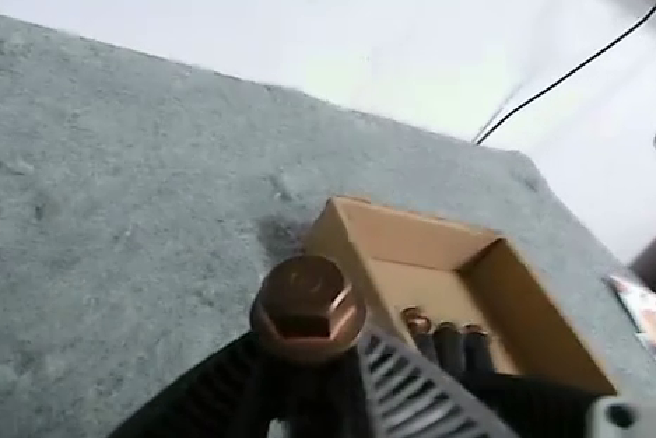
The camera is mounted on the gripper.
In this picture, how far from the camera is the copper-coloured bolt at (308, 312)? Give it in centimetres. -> It's roughly 11.0 cm from the lens.
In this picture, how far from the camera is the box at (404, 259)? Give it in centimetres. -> It's roughly 47.7 cm from the lens.
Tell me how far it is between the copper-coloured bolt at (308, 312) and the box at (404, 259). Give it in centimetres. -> I'd say 37.3 cm.
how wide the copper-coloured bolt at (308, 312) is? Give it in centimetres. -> Roughly 2.0 cm.
